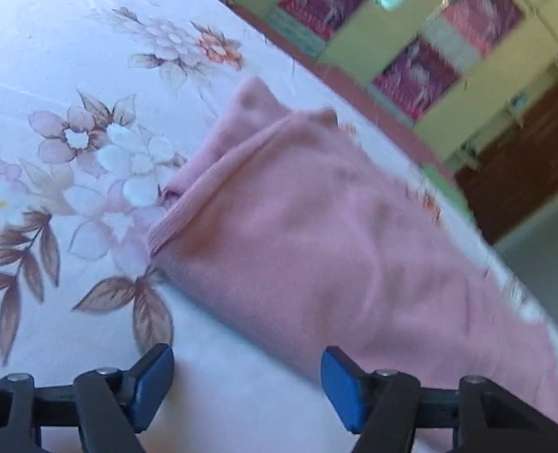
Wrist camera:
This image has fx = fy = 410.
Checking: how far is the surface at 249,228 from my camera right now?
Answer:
Somewhere near 20.3 centimetres.
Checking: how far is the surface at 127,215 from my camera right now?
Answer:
Somewhere near 17.3 centimetres.
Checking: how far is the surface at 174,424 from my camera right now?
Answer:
Somewhere near 12.8 centimetres.
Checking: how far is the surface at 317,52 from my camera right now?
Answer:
Somewhere near 227.0 centimetres.
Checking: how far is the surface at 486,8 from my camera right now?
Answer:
Somewhere near 192.0 centimetres.
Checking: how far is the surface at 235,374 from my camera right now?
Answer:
Somewhere near 15.9 centimetres.
